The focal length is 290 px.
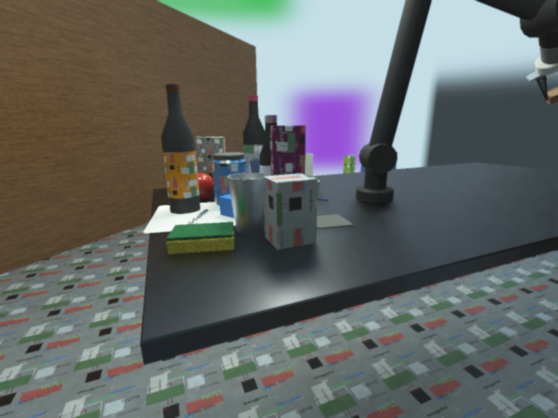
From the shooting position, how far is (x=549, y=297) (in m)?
1.890

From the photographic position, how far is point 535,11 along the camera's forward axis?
1.931 feet

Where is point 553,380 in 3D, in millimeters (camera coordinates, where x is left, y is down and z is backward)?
(-1213, 758, -1281)

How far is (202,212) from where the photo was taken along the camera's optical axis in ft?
2.273

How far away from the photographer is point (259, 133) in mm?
918

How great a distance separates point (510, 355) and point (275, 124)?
1641 millimetres

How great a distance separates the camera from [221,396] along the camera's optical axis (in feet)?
4.017

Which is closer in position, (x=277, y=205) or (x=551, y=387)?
(x=277, y=205)

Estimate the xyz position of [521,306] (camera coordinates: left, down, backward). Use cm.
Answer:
(-151.2, 60.5, -180.4)

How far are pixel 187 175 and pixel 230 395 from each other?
1.022 m

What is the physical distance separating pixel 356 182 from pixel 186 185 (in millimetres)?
645

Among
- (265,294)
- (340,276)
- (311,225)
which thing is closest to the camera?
(265,294)

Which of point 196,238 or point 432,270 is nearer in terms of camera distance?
point 432,270

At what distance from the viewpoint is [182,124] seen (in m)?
0.678

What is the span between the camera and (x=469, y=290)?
198.2 centimetres

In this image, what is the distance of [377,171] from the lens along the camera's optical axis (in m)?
0.764

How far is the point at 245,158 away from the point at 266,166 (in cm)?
27.9

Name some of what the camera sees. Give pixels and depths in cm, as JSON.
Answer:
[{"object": "bottle", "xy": [180, 158], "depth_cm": 68.0}, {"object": "cup", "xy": [248, 201], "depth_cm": 55.0}, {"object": "sponge", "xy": [200, 238], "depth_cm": 48.5}, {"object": "box", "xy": [290, 210], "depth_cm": 49.0}]
